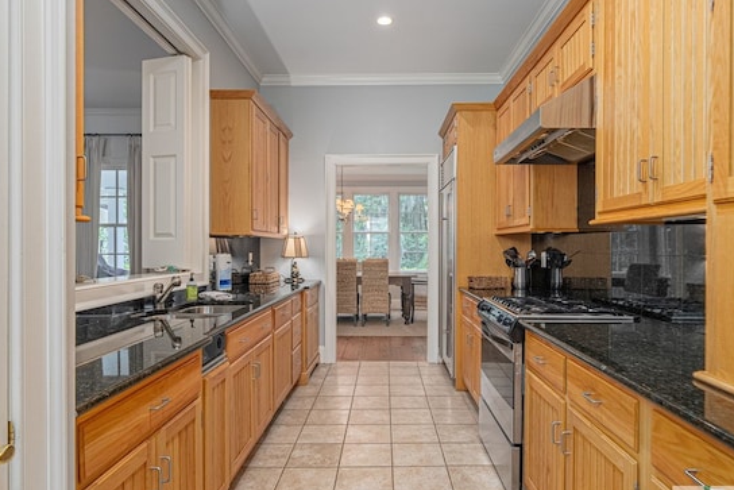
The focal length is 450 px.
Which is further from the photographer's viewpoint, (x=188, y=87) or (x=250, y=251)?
(x=250, y=251)

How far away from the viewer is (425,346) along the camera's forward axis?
551 centimetres

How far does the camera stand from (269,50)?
4141 mm

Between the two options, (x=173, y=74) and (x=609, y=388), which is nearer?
(x=609, y=388)

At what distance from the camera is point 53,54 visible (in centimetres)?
87

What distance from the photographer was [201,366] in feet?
5.77

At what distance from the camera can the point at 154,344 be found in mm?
1580

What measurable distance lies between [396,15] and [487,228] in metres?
1.84

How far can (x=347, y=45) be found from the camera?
158 inches

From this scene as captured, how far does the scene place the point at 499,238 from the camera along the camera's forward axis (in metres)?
3.80

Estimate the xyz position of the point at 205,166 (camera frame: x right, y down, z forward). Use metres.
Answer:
(-1.07, -0.52, 3.02)

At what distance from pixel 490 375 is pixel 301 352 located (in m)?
1.86

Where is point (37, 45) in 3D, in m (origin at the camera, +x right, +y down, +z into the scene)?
(-0.60, -0.36, 0.85)

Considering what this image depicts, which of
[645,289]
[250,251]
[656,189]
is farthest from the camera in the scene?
[250,251]

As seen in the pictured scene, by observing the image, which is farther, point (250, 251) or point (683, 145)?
point (250, 251)

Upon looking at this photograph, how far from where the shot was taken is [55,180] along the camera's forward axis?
875mm

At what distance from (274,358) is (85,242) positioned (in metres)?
3.22

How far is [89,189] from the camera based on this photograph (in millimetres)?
5057

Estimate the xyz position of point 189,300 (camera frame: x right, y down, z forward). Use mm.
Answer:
(-1083, 340, 2766)

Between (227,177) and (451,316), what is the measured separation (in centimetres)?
223

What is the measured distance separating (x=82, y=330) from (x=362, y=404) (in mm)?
2204

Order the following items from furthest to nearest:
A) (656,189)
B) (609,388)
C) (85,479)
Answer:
(656,189) → (609,388) → (85,479)

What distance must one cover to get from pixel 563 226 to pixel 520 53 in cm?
187
